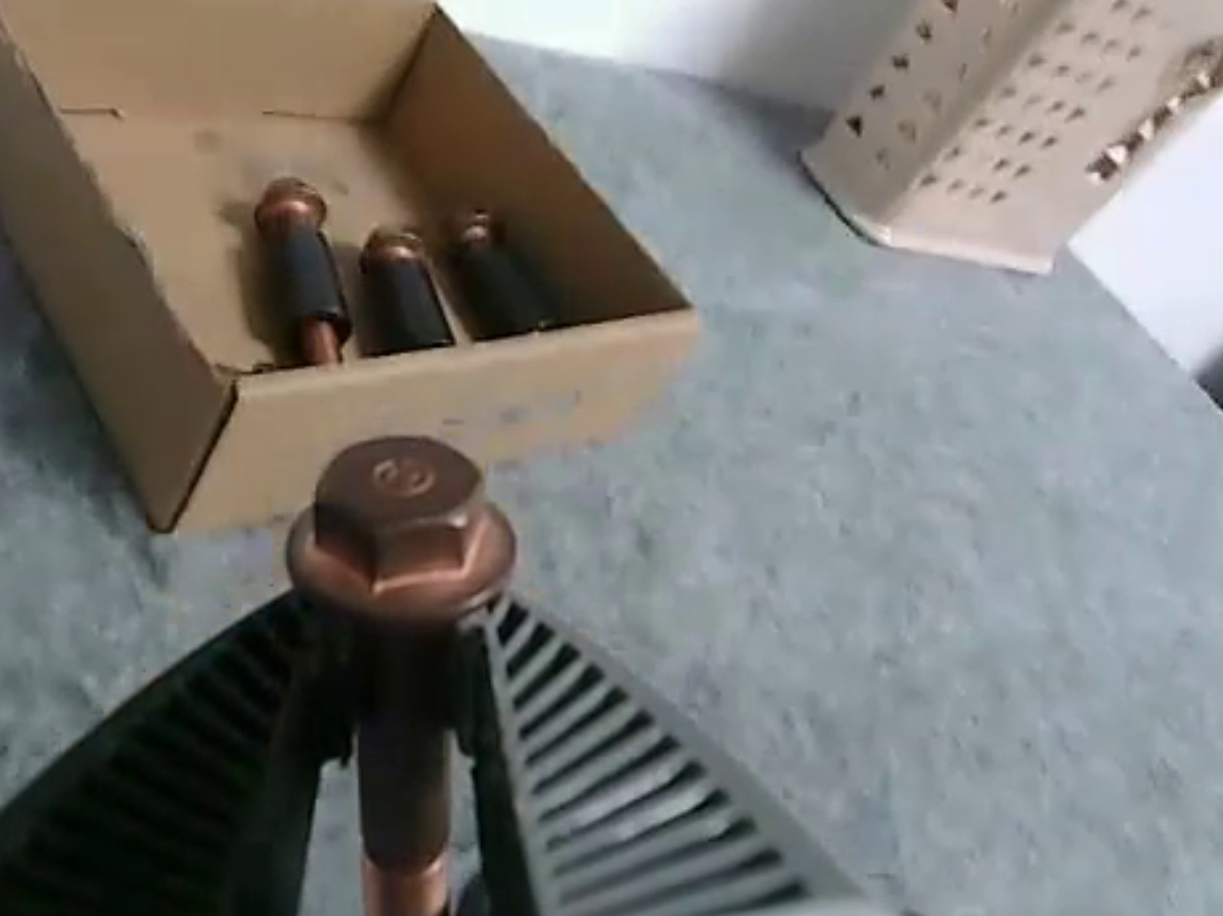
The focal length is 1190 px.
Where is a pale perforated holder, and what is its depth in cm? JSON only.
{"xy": [1070, 43], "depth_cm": 51.0}
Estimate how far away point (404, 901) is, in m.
0.133
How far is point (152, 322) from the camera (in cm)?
25.3
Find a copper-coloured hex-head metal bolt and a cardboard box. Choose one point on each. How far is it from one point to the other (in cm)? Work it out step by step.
Copper-coloured hex-head metal bolt: pixel (293, 211), depth: about 34.9 cm
Cardboard box: pixel (133, 96), depth: about 36.2 cm
Gap across the image: about 6.2 cm
Depth gap = 36.2 - 34.9 = 1.3 cm
Straight-line distance = sqrt(gap across the image^2 + depth gap^2) = sqrt(6.2^2 + 1.3^2) = 6.3 cm
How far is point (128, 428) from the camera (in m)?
0.270
